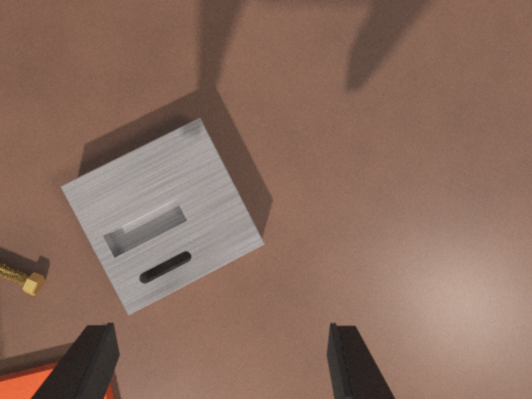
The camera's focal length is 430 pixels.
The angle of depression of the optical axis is 85 deg.
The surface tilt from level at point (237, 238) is 0 deg.
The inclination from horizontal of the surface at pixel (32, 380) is 0 deg.
